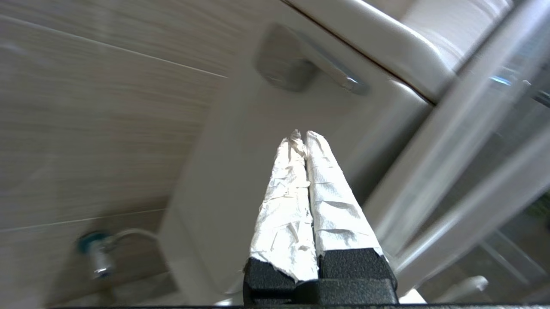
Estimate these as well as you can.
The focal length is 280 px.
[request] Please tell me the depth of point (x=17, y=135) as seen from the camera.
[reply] About 328 mm from the camera.
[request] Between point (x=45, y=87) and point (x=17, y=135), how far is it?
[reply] I'd say 74 mm.
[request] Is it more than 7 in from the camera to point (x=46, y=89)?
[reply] yep
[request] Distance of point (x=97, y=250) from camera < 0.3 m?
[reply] nope
